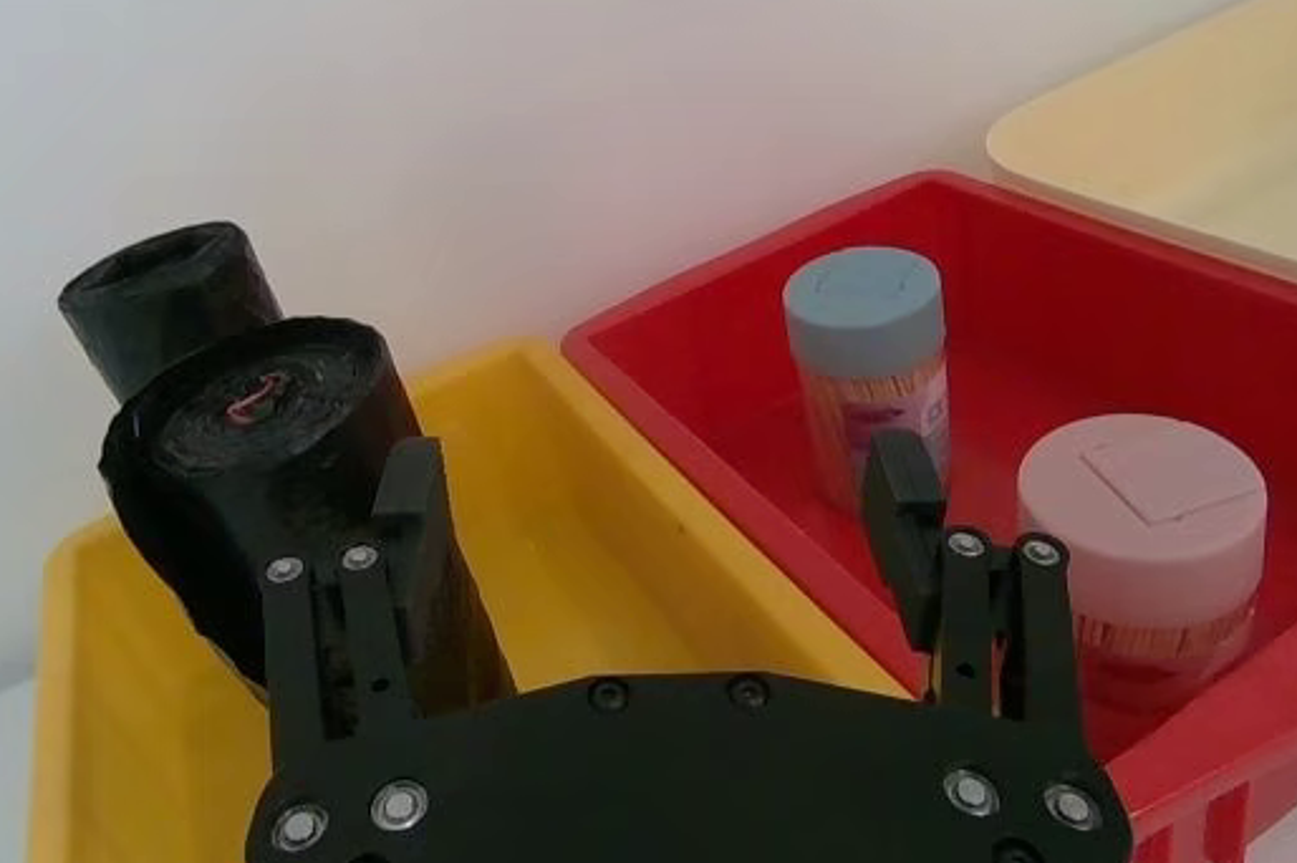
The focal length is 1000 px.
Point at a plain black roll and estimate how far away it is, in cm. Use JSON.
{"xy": [187, 286], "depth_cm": 24.0}
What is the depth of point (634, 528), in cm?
31.2
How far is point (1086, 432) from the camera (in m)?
0.23
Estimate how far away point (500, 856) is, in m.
0.10
